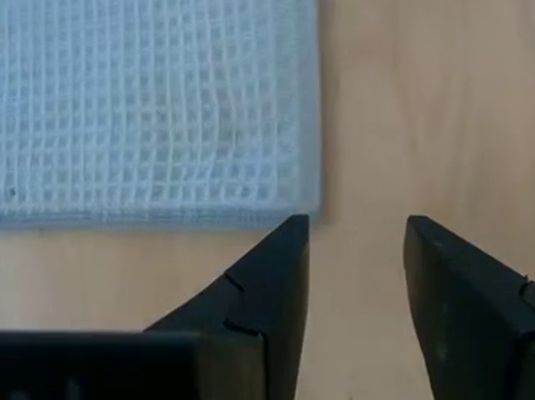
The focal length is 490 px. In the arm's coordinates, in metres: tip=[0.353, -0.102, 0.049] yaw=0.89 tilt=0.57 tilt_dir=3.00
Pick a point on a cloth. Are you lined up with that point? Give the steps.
Cloth: at (89, 8)
Going straight down, the gripper lands at: (398, 235)
Offset right in the picture ≈ -0.127 m
Offset up in the picture ≈ 0.094 m
Picture right, in the arm's axes = (cos(yaw), sin(yaw)) = (cos(0.89), sin(0.89)) = (0.629, 0.777)
Picture up, in the arm's axes = (-sin(yaw), cos(yaw)) = (-0.777, 0.629)
Move = offset right × picture right + offset up × picture up = -0.127 × (0.629, 0.777) + 0.094 × (-0.777, 0.629) = (-0.153, -0.040) m
New position = tip + move = (0.353, -0.102) + (-0.153, -0.040) = (0.200, -0.142) m
Distance to move = √((-0.153)² + (-0.040)²) = 0.158 m
Lined up (within 0.02 m)? 0.158 ≥ 0.02, so no
